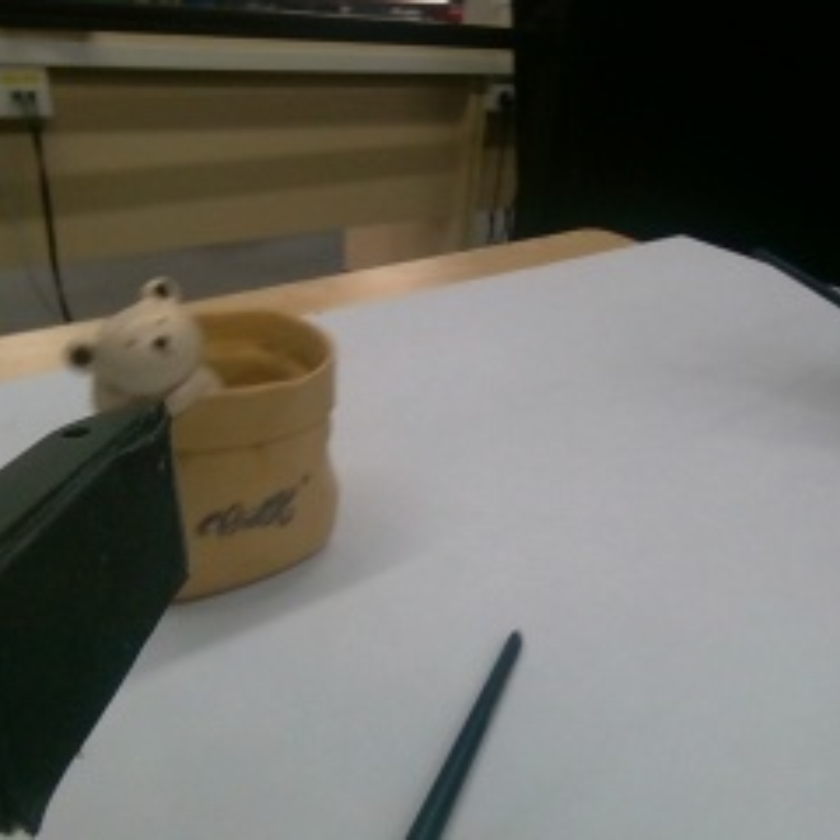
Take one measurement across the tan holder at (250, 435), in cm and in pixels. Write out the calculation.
Actual size ≈ 9.6 cm
Opposite edges: (253, 313), (253, 579)
Apparent size = 579 - 313 = 266 px
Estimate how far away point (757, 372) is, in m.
0.465
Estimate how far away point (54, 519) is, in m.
0.067
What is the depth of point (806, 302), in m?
0.585
